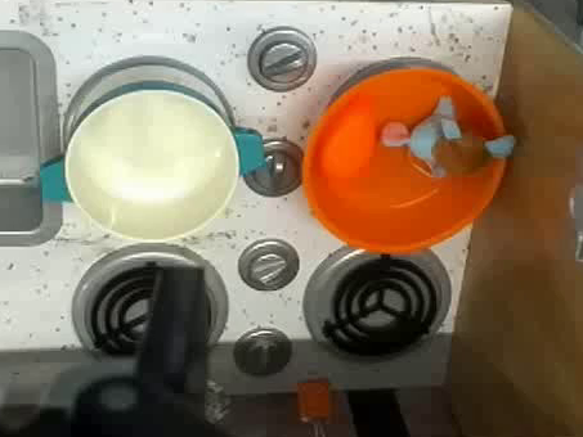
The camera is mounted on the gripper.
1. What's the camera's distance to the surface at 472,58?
73.9 centimetres
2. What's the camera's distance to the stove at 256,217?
78.1 centimetres
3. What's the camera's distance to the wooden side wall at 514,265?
73.2 centimetres
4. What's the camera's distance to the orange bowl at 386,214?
73.7 centimetres
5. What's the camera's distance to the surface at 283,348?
84.3 centimetres
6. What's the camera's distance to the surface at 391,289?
81.1 centimetres
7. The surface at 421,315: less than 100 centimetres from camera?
Yes
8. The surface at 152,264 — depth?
79.5 centimetres
